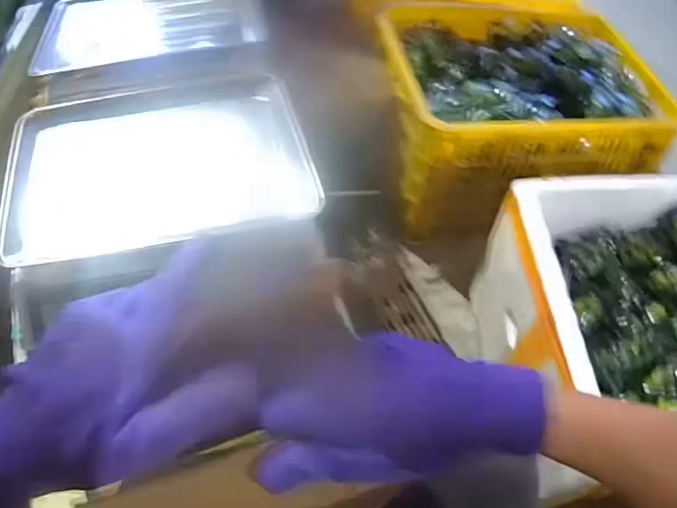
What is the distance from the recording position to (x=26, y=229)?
0.489 m

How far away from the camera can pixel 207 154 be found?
1.893 ft

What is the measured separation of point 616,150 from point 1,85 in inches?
44.04

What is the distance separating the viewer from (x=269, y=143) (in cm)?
59.2

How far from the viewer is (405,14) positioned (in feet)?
3.088

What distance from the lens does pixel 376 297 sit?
0.717 m

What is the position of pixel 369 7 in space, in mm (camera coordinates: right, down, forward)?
(66, -502, 1041)

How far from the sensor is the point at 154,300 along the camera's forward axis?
0.817 feet

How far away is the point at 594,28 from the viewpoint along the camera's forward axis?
3.507 ft

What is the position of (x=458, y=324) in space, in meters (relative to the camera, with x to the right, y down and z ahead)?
(0.218, 0.131, 0.979)

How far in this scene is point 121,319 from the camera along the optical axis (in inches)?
9.32

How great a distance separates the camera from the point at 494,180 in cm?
93.3

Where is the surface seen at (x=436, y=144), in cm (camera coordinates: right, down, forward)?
(15.5, -16.9, 83.9)
